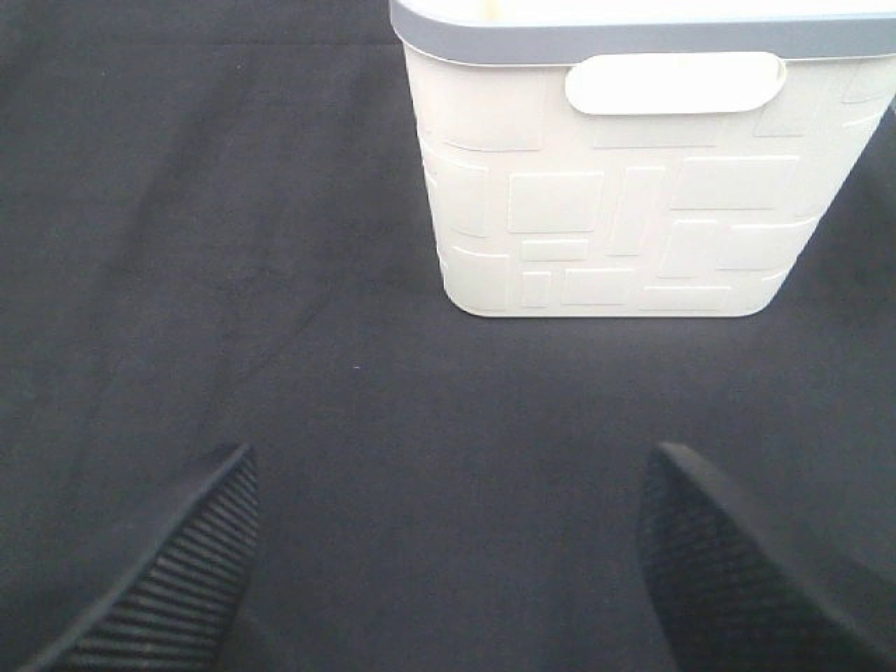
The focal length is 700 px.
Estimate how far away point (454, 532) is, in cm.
38.4
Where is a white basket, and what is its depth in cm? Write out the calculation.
Location: (630, 184)
Edges: (422, 158), (857, 158)
Size in the image = 857 - 422 = 435 px
Actual size ~ 22.3 cm
Distance = focal length * actual size / size in the image = 700 * 22.3 / 435 = 35.9 cm
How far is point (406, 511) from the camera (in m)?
0.394
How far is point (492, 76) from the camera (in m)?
0.310
